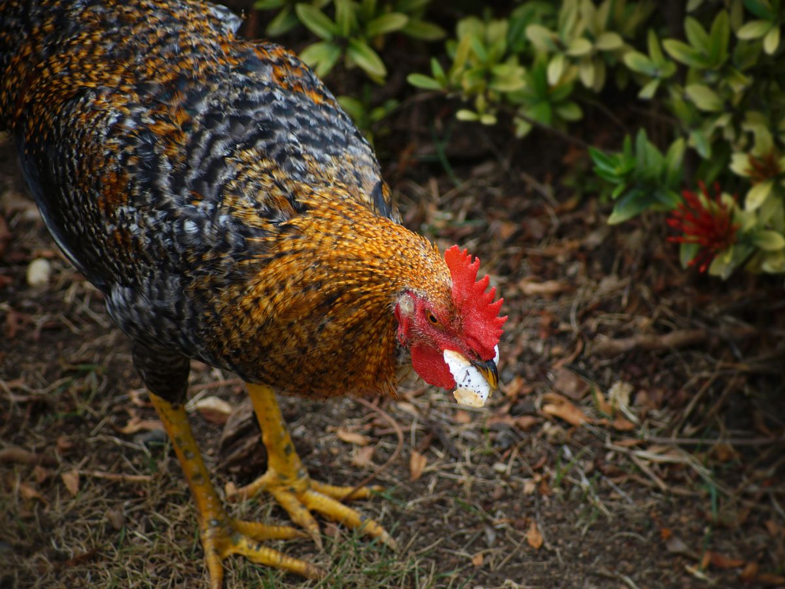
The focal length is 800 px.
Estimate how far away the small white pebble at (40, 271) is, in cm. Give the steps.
Endpoints: (38, 257), (38, 287)
Real span: about 18.2 cm
Apparent span = 287 - 257 = 30 px
Distance = focal length * real span / apparent span = 800 * 18.2 / 30 = 485.3 cm
